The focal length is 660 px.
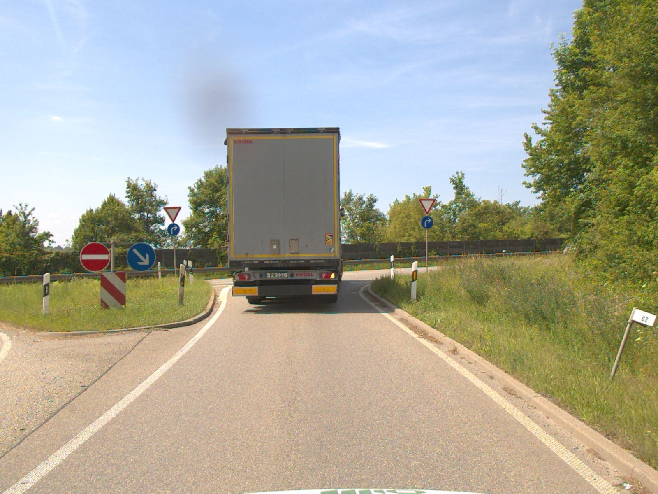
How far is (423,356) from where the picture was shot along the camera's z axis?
8.86 m

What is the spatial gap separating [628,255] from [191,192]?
48021 mm

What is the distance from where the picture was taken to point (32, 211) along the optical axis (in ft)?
153

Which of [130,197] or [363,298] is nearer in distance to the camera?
[363,298]

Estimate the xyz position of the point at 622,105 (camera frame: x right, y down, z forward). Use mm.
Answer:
(7507, -3445, 16887)

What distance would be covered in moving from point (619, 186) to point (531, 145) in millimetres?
14520

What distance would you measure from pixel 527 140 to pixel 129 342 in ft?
85.1

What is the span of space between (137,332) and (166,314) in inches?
49.2

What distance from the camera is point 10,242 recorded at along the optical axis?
4543cm

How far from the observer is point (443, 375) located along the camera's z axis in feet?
25.1

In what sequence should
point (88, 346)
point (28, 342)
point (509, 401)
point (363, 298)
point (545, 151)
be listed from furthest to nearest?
1. point (545, 151)
2. point (363, 298)
3. point (28, 342)
4. point (88, 346)
5. point (509, 401)

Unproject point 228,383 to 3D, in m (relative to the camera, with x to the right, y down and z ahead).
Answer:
(-1.09, 1.42, 7.28)

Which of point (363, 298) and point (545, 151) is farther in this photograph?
point (545, 151)

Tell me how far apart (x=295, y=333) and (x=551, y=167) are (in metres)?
23.0

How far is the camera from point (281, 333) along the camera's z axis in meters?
11.4

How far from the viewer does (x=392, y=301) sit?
16.4 meters

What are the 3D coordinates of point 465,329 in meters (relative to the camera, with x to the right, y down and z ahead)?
(2.18, 1.25, 10.56)

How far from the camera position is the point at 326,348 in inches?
390

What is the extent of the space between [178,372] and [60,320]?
596 cm

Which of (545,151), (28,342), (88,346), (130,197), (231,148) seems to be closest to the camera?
(88,346)

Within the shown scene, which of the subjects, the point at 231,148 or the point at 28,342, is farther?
the point at 231,148

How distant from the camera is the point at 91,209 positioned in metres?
62.4

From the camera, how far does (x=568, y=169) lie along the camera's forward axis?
102 feet
